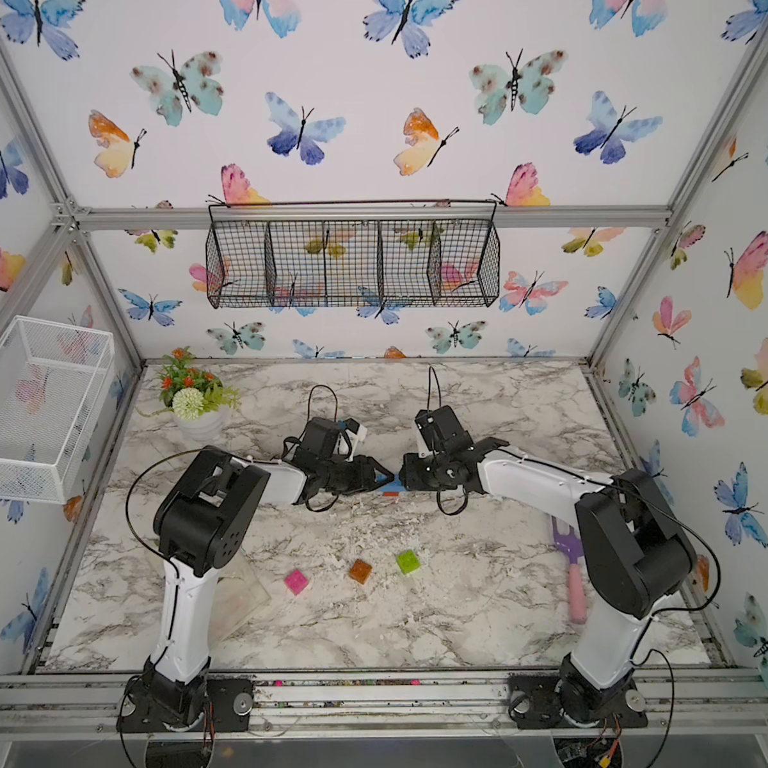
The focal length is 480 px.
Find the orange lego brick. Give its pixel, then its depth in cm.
(360, 571), 87.5 cm
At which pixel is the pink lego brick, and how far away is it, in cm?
(296, 582), 86.3 cm
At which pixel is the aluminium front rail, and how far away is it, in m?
(686, 706), 0.761 m
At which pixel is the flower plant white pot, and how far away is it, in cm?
(197, 399), 93.9 cm
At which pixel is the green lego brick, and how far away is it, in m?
(408, 562), 0.891 m
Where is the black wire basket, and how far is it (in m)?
(350, 253), 0.991 m
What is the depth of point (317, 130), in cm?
85.1
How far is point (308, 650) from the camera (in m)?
0.81
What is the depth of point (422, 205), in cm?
96.3
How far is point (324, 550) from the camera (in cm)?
92.0
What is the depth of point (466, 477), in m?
0.70
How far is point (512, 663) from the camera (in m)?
0.80
